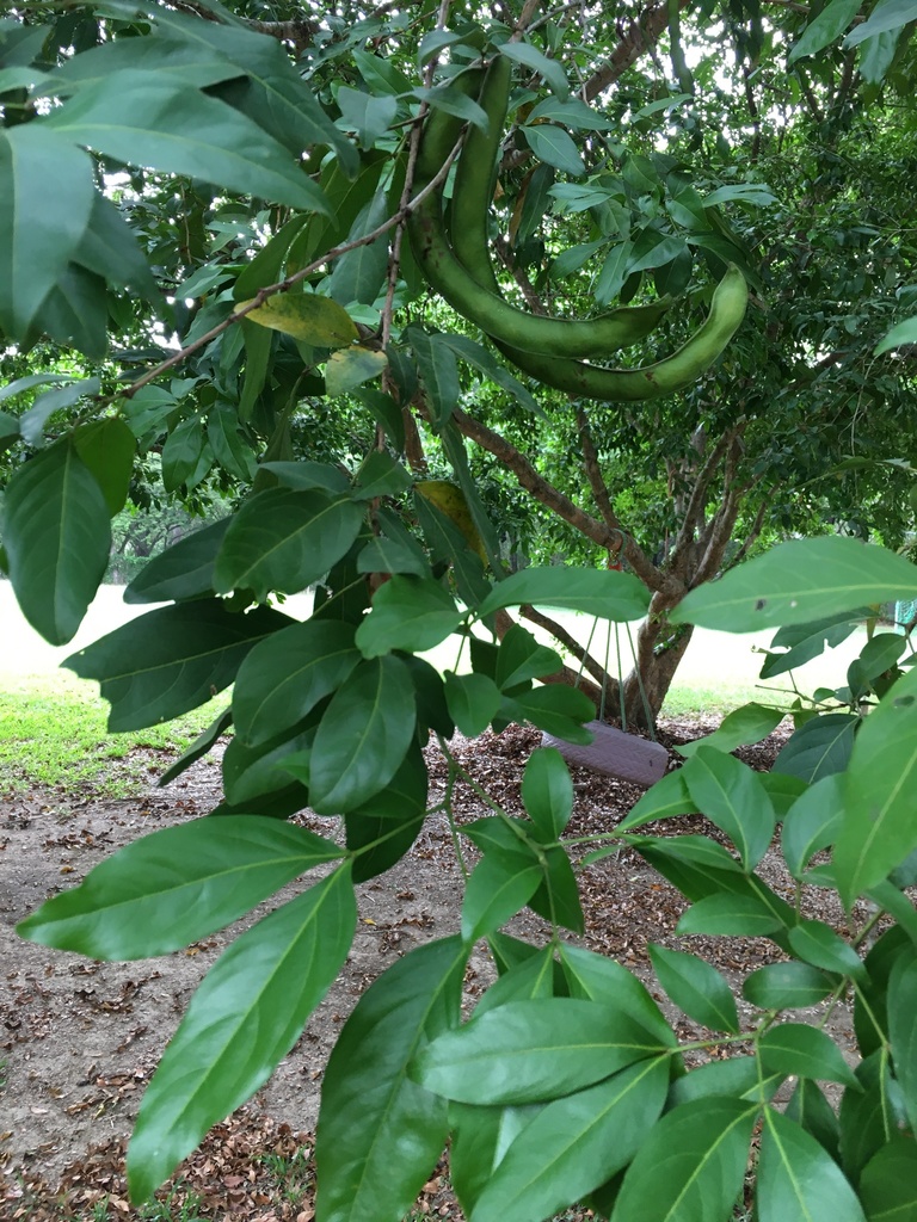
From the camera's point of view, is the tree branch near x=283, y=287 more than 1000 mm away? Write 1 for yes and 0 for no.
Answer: 0
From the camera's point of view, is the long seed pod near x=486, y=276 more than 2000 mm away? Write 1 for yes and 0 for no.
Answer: 0
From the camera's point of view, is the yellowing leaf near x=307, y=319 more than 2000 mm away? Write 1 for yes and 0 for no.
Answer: 0
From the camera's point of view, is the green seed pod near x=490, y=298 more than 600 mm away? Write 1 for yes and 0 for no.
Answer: 1
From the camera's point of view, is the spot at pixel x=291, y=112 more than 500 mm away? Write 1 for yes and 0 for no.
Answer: 1
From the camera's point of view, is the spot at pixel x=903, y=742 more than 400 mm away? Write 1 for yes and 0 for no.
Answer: 1
